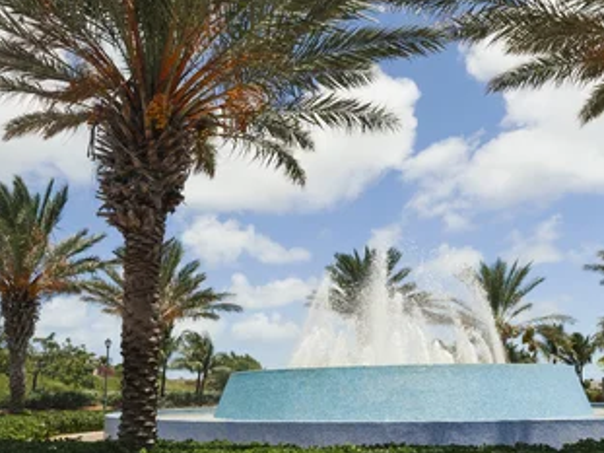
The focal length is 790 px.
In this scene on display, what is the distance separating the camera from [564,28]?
1034 cm

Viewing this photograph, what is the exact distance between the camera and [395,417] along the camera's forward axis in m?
12.4

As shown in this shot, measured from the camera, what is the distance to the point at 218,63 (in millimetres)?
10220

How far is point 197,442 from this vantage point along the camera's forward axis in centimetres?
1185

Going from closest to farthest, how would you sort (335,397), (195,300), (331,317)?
(335,397) < (331,317) < (195,300)

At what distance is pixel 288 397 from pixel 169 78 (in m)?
5.88

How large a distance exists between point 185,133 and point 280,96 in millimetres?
2268

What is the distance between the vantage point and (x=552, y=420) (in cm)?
1148

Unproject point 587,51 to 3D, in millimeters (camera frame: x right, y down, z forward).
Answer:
(3985, -2444, 10904)

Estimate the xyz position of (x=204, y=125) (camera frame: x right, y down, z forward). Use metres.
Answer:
(-1.39, -1.44, 11.19)

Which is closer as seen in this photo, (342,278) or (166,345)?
(342,278)

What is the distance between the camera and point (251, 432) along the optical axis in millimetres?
12141

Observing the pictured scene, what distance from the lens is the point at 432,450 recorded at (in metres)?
9.05

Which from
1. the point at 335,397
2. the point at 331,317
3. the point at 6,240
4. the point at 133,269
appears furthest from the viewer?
the point at 6,240

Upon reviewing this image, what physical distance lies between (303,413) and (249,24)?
6.53 m

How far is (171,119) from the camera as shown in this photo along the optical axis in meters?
10.5

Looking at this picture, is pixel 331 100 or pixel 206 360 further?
pixel 206 360

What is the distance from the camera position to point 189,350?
5166cm

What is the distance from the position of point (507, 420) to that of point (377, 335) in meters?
7.46

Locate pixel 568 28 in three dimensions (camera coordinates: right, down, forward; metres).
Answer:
(3.52, -2.62, 10.31)

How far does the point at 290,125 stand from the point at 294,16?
183 inches

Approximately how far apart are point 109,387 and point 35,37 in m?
47.6

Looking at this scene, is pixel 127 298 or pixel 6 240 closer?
pixel 127 298
